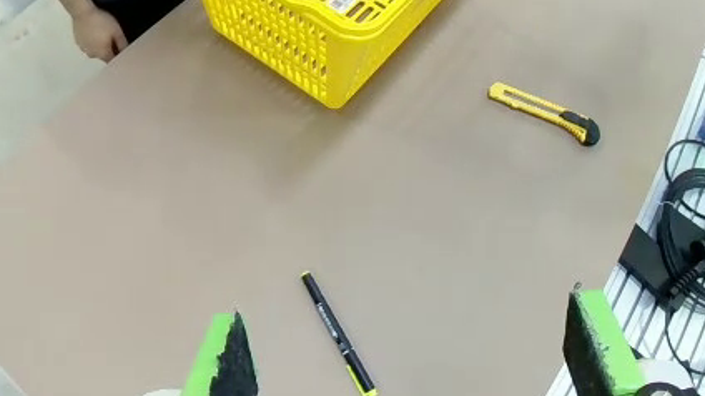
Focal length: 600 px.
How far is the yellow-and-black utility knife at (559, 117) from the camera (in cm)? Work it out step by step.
True span: about 14.3 cm
Opposite edges: (493, 85), (599, 137)
Apparent span = sqrt((599 - 493)^2 + (137 - 85)^2) = 118 px
Distance from the camera = focal length * true span / apparent span = 600 * 14.3 / 118 = 72.7 cm
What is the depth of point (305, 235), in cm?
59.1
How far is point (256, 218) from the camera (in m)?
0.593
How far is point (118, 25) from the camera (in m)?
0.877
